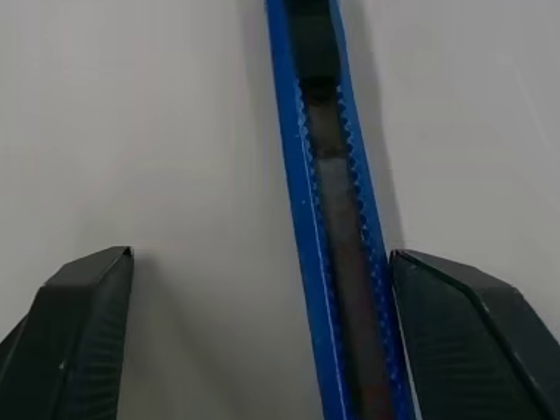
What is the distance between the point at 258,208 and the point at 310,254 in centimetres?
1.3

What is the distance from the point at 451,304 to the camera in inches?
3.14

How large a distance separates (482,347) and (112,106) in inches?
2.96

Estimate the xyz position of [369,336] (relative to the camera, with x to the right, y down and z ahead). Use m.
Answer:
(0.014, 0.021, 0.097)

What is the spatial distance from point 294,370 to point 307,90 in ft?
0.162

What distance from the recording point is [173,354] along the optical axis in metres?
0.097

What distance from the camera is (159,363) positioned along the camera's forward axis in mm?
97

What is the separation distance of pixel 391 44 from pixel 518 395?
7.5 cm

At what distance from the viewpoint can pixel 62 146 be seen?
0.342ft

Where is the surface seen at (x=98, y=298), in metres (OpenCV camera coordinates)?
(-0.024, 0.012, 0.075)

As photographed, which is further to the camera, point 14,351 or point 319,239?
point 319,239

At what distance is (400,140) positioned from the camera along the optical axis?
0.114 m

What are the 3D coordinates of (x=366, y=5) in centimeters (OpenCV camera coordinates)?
(1.7, -4.1, 12.0)

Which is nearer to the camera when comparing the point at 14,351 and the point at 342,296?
the point at 14,351

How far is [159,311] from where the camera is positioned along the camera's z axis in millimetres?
99

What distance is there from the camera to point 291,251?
0.104 metres

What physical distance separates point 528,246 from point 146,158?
0.242 ft

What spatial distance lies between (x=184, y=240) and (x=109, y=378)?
30 millimetres

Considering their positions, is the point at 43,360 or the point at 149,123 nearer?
the point at 43,360

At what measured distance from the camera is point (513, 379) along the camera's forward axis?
67 mm

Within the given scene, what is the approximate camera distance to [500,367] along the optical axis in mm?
69
